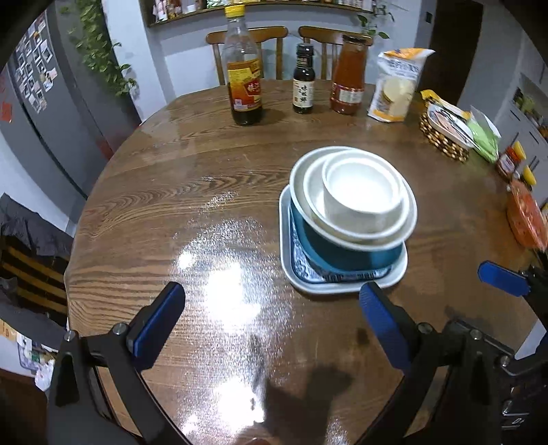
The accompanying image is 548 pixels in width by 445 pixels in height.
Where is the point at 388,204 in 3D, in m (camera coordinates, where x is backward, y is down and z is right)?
(-0.181, -0.018, 0.109)

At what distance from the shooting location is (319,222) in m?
0.186

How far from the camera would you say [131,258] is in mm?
243

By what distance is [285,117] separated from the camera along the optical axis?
0.399m

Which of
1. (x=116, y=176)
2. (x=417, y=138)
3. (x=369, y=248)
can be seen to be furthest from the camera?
(x=417, y=138)

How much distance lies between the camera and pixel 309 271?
0.728 feet

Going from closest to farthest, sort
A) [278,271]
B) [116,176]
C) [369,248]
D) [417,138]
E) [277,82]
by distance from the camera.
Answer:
1. [369,248]
2. [278,271]
3. [116,176]
4. [417,138]
5. [277,82]

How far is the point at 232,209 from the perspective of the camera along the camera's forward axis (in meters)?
0.280

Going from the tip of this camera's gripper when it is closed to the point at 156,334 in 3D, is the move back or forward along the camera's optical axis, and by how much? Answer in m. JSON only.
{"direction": "back", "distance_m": 0.058}

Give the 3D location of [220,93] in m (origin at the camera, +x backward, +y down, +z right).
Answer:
(-0.489, -0.361, -0.151)

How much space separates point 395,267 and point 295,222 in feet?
0.425

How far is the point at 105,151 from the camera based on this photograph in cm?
83.1

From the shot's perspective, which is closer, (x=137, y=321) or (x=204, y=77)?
(x=137, y=321)

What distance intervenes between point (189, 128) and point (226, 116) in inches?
3.33

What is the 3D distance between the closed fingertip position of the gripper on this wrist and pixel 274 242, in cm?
12.3

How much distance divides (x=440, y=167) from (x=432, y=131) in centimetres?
10.9

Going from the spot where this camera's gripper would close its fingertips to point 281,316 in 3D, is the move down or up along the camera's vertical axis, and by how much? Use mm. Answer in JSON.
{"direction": "down", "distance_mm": 64}

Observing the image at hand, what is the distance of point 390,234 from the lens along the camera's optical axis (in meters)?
0.174

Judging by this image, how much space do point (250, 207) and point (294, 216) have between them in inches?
2.57

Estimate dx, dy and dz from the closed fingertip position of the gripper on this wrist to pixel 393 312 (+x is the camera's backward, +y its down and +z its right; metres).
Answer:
(0.052, 0.006, 0.054)

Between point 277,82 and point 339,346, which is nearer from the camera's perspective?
point 339,346

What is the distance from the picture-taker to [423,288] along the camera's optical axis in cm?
21.1

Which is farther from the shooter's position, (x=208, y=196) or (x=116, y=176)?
(x=116, y=176)

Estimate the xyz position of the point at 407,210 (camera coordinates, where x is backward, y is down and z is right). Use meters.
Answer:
(-0.184, -0.014, 0.135)

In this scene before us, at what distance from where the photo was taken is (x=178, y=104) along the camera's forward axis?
477mm

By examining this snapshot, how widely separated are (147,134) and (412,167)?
0.581 m

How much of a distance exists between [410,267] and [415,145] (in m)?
0.292
